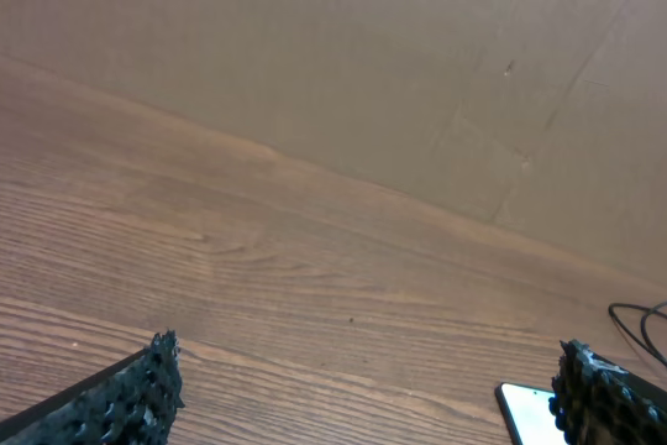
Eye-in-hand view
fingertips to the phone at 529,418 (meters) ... 0.295
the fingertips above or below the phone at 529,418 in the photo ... above
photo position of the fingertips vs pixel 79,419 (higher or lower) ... higher
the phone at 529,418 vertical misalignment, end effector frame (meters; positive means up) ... -0.216
